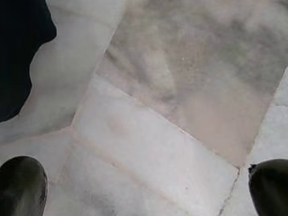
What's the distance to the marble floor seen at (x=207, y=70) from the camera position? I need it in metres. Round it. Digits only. 0.66
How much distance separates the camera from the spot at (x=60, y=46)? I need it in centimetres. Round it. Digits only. 65
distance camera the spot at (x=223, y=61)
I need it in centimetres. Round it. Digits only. 66
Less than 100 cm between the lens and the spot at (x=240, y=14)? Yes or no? Yes.
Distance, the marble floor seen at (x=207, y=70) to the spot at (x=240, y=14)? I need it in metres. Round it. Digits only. 0.12
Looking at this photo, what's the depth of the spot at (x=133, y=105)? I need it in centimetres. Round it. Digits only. 64
